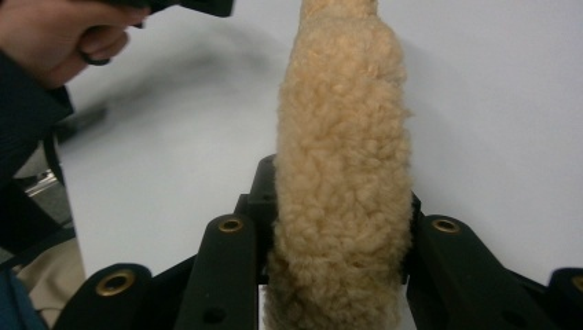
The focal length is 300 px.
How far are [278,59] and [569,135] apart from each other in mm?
253

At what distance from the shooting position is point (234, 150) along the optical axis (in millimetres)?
250

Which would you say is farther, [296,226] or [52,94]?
[52,94]

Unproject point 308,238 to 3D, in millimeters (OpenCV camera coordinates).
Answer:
(4, 18, 74)

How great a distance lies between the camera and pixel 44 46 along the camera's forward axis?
0.755 ft

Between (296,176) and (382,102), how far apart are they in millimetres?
29

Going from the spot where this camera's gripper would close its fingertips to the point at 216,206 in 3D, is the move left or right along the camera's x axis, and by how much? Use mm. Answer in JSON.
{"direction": "left", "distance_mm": 63}

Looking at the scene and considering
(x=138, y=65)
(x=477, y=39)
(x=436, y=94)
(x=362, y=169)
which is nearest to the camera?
(x=362, y=169)

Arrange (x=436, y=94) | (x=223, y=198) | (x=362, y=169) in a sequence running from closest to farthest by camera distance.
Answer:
(x=362, y=169), (x=223, y=198), (x=436, y=94)

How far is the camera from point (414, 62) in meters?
0.282

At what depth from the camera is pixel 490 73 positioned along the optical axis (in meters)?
0.258

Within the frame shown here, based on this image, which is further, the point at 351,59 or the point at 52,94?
the point at 52,94

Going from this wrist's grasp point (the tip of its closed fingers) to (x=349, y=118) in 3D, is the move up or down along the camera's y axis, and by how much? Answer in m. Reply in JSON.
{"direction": "up", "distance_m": 0.018}

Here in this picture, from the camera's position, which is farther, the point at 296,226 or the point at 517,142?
the point at 517,142

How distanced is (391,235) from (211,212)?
0.548ft

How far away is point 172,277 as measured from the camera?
69 mm

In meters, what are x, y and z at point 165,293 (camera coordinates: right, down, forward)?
(-0.028, 0.029, 0.067)

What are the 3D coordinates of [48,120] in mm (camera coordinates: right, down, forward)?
(-222, -41, 272)

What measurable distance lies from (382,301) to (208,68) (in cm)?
31.2

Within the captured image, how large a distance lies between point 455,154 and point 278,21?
0.263m

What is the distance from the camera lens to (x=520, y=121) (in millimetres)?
223

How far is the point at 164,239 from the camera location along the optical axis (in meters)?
0.210

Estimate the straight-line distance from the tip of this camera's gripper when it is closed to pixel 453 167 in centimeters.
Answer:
14.3

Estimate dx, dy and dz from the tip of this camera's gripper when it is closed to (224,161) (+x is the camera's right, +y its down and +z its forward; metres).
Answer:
(-0.063, -0.009, 0.132)

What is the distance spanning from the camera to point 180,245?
8.09 inches

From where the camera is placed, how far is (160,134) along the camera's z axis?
0.276 metres

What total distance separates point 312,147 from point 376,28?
0.041 m
